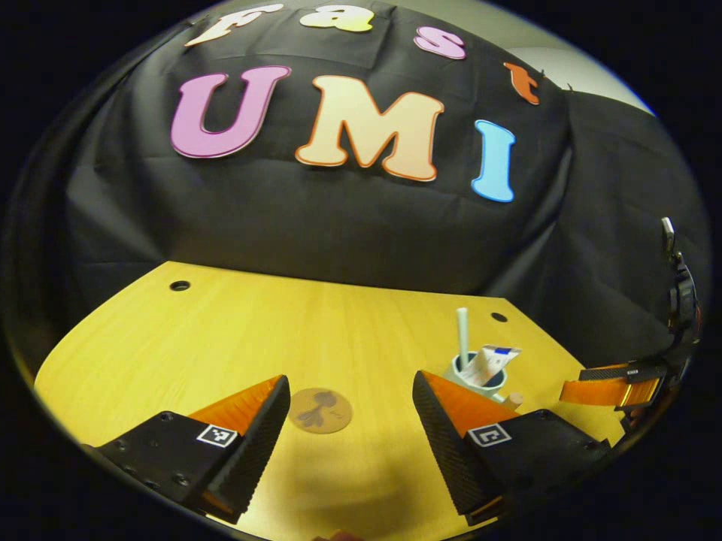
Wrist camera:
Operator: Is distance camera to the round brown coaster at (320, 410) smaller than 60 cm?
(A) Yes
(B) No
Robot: (A) Yes
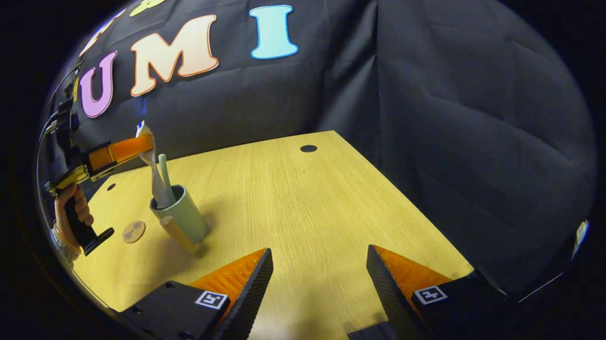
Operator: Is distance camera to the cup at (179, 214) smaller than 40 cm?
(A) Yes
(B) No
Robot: (A) Yes
